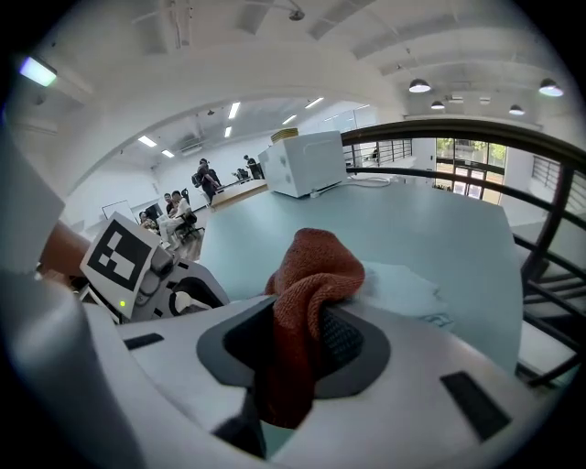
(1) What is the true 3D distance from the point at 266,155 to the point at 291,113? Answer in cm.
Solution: 580.9 centimeters
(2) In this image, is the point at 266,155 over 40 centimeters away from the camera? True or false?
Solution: True
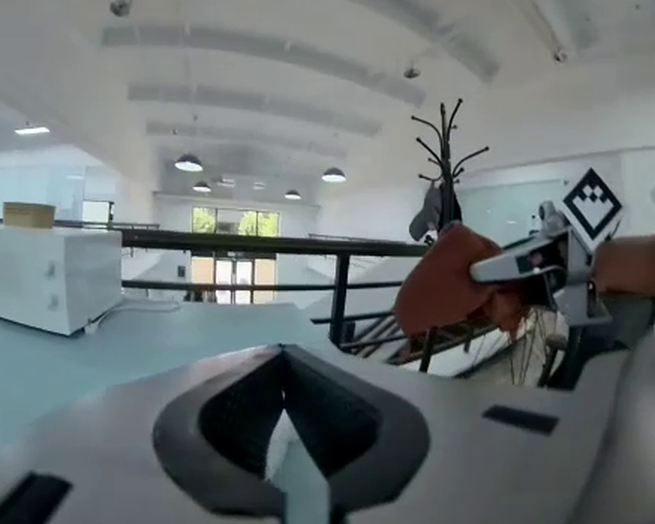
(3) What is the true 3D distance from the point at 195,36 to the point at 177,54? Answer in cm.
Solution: 46.0 centimeters
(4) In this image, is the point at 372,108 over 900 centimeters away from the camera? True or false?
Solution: False
